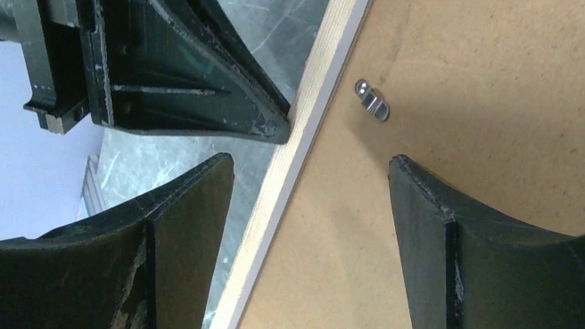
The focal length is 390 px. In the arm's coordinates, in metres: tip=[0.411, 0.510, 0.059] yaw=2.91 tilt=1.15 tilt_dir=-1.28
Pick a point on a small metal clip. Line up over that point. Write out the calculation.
Small metal clip: at (373, 102)
Going straight down, the gripper lands at: (366, 157)
Offset right in the picture ≈ 0.007 m
Offset up in the picture ≈ 0.024 m
Picture right, in the arm's axes = (cos(yaw), sin(yaw)) = (cos(2.91), sin(2.91)) = (-0.973, 0.230)
Picture up, in the arm's axes = (-sin(yaw), cos(yaw)) = (-0.230, -0.973)
Move = offset right · picture right + offset up · picture up = 0.007 · (-0.973, 0.230) + 0.024 · (-0.230, -0.973) = (-0.012, -0.022) m
Goal = tip + move = (0.411, 0.510) + (-0.012, -0.022) = (0.399, 0.488) m
Distance to move = √((-0.012)² + (-0.022)²) = 0.025 m
Already lined up (within 0.02 m)? 0.025 ≥ 0.02, so no
